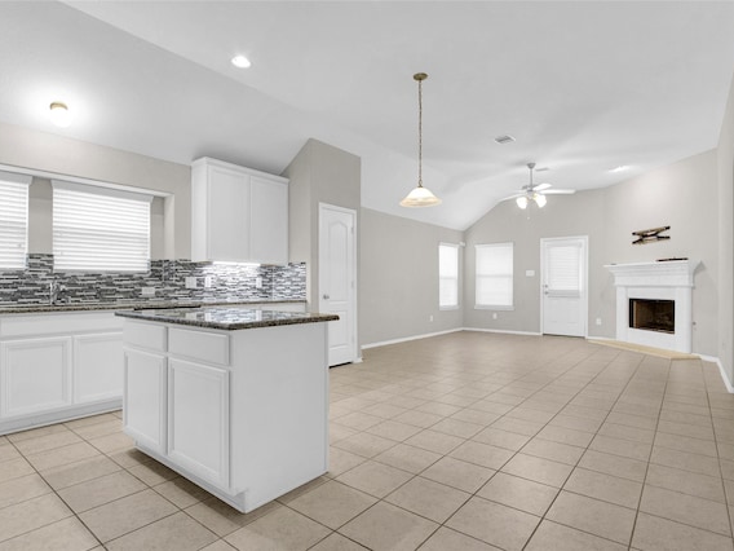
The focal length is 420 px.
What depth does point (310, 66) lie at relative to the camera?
3863 mm

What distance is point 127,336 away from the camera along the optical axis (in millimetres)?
2865

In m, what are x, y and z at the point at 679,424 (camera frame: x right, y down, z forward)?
(2.59, 1.24, 3.50)

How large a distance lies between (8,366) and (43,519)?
1.70m

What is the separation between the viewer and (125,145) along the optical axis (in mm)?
4359

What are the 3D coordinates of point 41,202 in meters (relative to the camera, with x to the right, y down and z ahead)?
(-3.15, -0.71, 3.99)

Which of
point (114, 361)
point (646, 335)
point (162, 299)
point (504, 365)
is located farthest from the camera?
point (646, 335)

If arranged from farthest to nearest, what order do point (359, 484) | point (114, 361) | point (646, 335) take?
1. point (646, 335)
2. point (114, 361)
3. point (359, 484)

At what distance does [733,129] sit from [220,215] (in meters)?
5.56

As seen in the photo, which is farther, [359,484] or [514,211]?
[514,211]

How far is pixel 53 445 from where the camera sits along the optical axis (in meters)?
3.01

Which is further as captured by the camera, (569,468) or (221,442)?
(569,468)

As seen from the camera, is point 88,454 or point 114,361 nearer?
point 88,454

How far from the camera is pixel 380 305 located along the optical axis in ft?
25.2

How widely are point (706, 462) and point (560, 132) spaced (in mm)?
4114

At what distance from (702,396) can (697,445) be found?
169cm

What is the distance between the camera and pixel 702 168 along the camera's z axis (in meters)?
6.51

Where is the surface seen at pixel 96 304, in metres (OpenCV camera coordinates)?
(-2.44, 0.26, 3.71)

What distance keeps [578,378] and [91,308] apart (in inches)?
211

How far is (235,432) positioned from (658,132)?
6241 millimetres

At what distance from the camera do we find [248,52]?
3652 millimetres

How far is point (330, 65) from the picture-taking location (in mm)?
3837

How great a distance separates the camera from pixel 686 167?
22.1 ft
